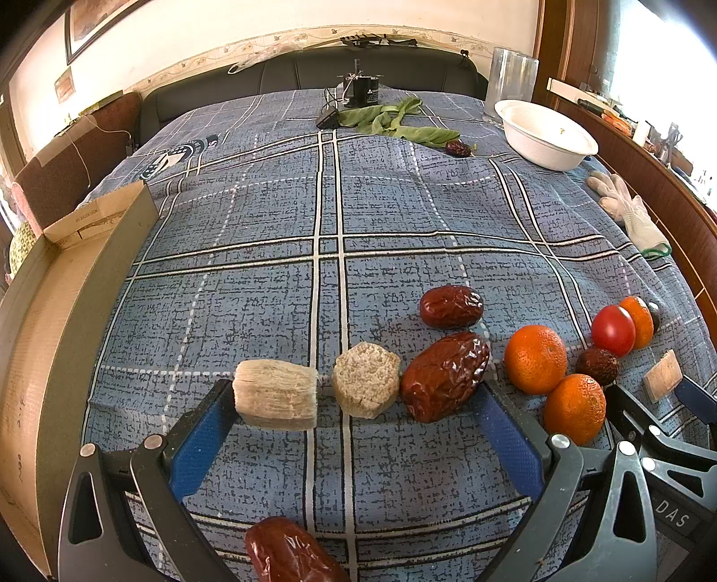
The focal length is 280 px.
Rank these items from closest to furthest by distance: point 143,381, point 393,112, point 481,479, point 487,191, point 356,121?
point 481,479
point 143,381
point 487,191
point 356,121
point 393,112

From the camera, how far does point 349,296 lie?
0.14 metres

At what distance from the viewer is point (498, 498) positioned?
0.08m

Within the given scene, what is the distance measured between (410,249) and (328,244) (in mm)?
50

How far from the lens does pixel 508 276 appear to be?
0.492 ft

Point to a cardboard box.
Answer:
[67, 269]

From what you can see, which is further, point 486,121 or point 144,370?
point 486,121

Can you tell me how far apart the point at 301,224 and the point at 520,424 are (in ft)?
0.54

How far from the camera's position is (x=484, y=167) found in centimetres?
20.0

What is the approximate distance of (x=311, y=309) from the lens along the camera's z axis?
0.14 metres

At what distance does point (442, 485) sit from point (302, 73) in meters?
1.36

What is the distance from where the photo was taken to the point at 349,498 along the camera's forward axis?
0.280 ft

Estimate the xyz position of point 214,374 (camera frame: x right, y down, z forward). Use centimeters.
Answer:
(-6.8, 3.5, 11.6)

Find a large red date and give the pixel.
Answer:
(443, 375)

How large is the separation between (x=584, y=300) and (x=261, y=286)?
20.7 centimetres

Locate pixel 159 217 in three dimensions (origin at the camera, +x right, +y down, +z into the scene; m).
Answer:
(-0.181, -0.077, 0.197)

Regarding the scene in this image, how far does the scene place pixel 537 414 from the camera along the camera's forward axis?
101 mm

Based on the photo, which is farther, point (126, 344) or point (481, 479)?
point (126, 344)

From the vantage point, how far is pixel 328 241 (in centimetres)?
16.6
